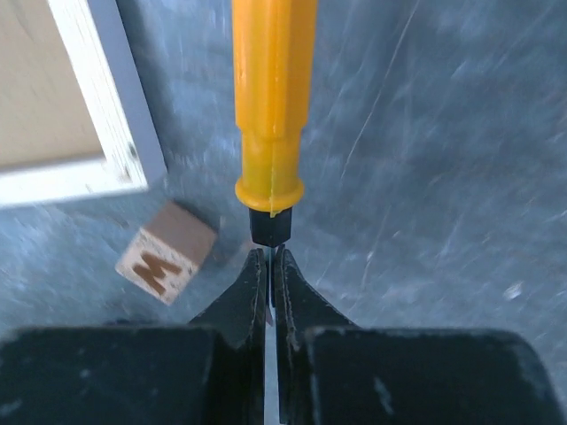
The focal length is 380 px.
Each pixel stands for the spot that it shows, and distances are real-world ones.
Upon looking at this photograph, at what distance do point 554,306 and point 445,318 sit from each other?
0.05 m

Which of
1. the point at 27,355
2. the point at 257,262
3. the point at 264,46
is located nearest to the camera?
the point at 27,355

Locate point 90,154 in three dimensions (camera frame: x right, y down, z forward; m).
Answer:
(-0.087, -0.026, 0.170)

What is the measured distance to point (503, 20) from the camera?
0.14 meters

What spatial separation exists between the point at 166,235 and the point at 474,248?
0.461 ft

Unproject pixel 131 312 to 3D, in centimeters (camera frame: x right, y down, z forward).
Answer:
(-8.9, 5.9, 22.3)

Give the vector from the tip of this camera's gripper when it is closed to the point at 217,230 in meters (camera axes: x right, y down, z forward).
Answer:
(-0.028, -0.008, 0.041)

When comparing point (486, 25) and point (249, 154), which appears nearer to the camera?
point (249, 154)

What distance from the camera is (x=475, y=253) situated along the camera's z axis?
0.591 feet

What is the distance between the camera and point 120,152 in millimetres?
155

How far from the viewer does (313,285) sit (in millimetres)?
198

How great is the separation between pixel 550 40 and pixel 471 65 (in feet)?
0.09

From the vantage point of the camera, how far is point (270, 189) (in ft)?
0.33

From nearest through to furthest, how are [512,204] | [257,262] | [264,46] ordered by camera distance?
[264,46] → [257,262] → [512,204]

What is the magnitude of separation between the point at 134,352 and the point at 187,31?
0.483 ft

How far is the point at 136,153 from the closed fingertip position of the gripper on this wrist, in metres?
0.07

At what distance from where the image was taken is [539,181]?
0.16 m

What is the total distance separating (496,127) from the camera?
6.07 inches

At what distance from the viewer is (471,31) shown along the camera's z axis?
14.0cm

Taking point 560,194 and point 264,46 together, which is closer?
point 264,46

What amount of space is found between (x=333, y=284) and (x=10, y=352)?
17.3 cm

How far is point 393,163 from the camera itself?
16.6 centimetres

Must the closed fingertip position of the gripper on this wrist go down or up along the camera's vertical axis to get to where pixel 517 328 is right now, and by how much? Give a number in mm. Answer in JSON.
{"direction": "down", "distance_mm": 42}

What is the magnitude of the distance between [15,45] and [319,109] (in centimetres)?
12.6

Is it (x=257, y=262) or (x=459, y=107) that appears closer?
(x=257, y=262)

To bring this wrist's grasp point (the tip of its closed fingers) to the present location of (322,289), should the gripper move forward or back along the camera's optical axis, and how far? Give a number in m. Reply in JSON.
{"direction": "forward", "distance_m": 0.049}

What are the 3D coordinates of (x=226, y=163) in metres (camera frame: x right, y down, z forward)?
(-0.026, -0.022, 0.174)
